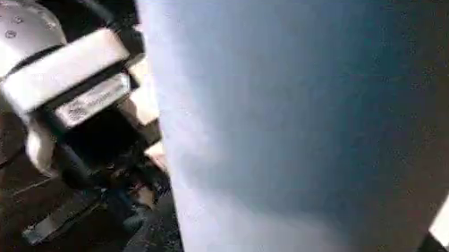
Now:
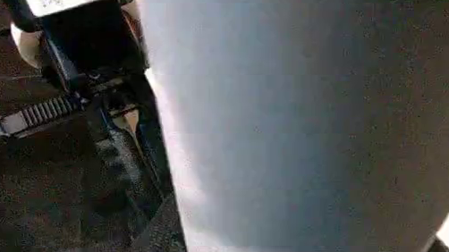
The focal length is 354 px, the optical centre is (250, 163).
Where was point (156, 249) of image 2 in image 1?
on the gripper
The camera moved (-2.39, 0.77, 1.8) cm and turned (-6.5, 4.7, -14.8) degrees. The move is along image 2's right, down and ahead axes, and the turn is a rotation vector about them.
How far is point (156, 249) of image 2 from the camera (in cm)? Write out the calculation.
Same point in image 1: it moves with the camera, so can't triangulate
Depth ≈ 7.9 cm
